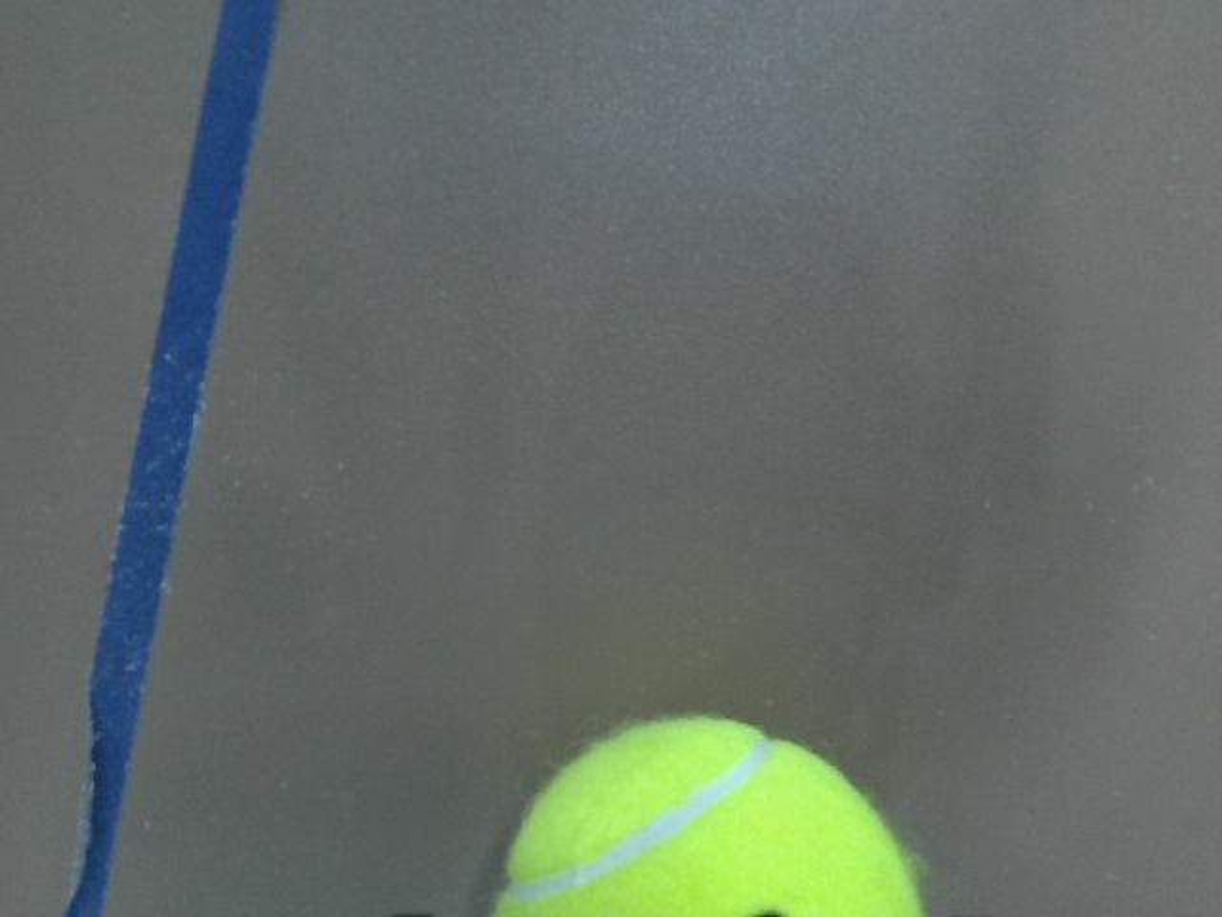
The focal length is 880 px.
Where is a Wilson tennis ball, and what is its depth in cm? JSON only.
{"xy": [697, 816], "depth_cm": 12.7}
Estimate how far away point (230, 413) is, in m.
0.17
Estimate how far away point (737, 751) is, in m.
0.14
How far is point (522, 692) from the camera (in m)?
0.18
